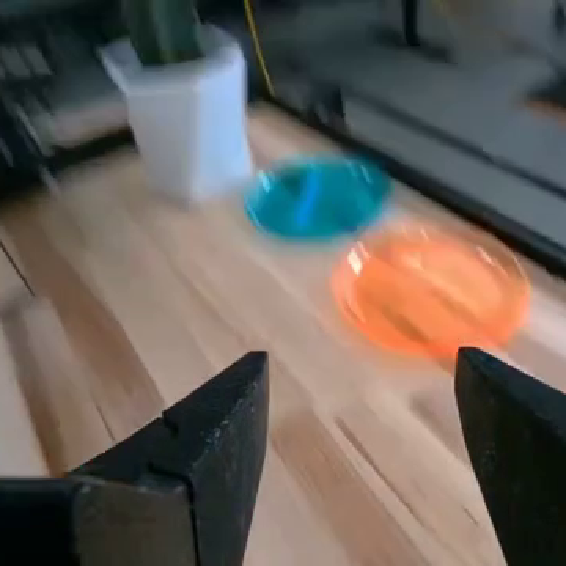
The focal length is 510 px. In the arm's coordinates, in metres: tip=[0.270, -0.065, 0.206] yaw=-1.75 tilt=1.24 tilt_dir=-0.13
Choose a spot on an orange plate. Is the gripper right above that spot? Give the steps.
Orange plate: at (431, 291)
Going straight down, the gripper lands: below the picture
Gap right in the picture: about 0.060 m
Gap up in the picture: about 0.261 m
Picture right, in the arm's axes = (cos(yaw), sin(yaw)) = (cos(-1.75), sin(-1.75)) = (-0.178, -0.984)
Picture up, in the arm's axes = (-sin(yaw), cos(yaw)) = (0.984, -0.178)
Move = gap right * picture right + gap up * picture up = 0.060 * (-0.178, -0.984) + 0.261 * (0.984, -0.178) = (0.246, -0.105) m
Target = tip + move = (0.270, -0.065) + (0.246, -0.105) = (0.516, -0.170) m
Length of the move = sqrt(0.246^2 + (-0.105)^2) = 0.267 m
Lined up (within 0.02 m)? 0.267 >= 0.02, so no
